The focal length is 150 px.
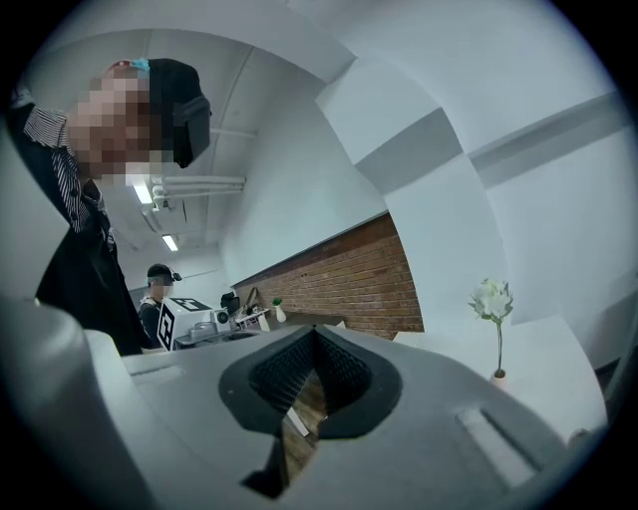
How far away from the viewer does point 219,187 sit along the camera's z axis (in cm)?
160.0

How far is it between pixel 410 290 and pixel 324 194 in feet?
2.536

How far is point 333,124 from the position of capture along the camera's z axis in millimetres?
532

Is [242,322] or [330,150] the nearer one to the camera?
[330,150]

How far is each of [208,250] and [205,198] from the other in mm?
2569

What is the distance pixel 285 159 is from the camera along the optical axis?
1075 mm

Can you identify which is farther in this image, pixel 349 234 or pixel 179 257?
pixel 179 257

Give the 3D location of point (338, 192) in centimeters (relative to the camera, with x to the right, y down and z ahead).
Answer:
(12.5, -36.6, 81.6)

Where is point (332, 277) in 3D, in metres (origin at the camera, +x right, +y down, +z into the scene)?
(0.126, 0.172, 1.178)

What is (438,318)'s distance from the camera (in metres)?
0.522

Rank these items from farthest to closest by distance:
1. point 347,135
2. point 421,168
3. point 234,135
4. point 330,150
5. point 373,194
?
1. point 234,135
2. point 330,150
3. point 373,194
4. point 347,135
5. point 421,168

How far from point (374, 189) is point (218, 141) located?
1756 mm

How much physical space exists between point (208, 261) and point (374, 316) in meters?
4.885

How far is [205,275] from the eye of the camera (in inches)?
156.93

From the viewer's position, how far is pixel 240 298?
365.1 centimetres

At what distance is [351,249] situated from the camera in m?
0.995

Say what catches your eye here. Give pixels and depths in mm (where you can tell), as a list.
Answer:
- brick wall [349, 275]: 1058 mm
- small vase [498, 377]
- white table [549, 349]

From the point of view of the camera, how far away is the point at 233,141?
52.47 inches
